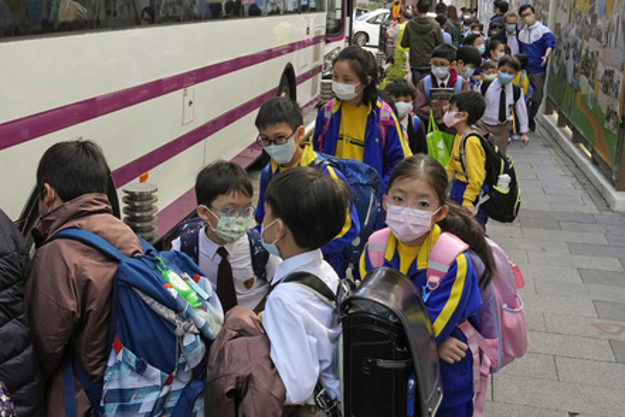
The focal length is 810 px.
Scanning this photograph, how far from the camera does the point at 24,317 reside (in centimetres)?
239

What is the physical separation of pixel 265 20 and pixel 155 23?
3.82 metres

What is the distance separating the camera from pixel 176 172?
682cm

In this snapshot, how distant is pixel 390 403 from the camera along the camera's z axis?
2.40m

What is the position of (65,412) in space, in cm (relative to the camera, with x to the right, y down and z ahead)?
(-77, 64, 249)

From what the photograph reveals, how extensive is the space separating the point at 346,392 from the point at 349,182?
1.89m

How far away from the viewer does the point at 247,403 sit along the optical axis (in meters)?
2.30

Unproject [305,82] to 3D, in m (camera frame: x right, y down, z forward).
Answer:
(-0.12, -1.99, 12.90)

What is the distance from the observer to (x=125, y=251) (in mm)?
2539

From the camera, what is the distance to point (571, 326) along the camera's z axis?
235 inches

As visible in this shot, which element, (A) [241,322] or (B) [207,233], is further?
(B) [207,233]

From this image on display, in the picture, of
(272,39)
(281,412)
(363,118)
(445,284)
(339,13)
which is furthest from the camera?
(339,13)

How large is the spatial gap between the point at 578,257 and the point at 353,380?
18.6 ft

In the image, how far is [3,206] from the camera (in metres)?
4.05

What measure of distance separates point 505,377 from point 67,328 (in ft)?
11.3

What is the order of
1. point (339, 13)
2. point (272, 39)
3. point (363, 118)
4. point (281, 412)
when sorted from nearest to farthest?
1. point (281, 412)
2. point (363, 118)
3. point (272, 39)
4. point (339, 13)

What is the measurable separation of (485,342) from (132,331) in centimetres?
138

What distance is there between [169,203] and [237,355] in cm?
448

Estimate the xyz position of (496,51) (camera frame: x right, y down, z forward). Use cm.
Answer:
(232, -198, 1045)

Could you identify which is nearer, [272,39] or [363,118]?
[363,118]

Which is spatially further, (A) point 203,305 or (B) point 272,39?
(B) point 272,39

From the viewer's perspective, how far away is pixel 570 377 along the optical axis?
17.0 ft

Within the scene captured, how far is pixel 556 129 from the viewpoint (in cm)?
1383
